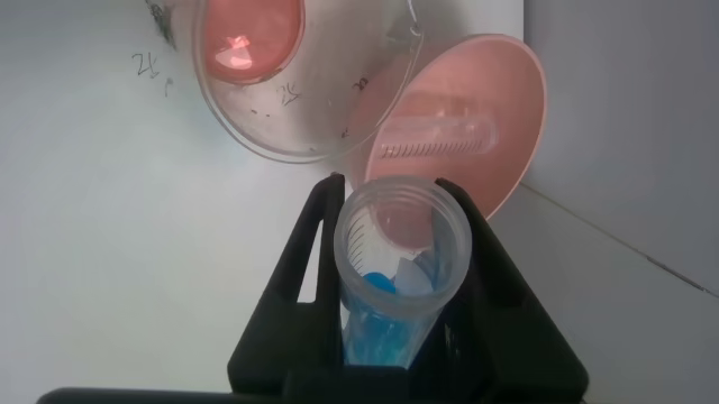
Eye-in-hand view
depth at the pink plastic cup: 0.284 m
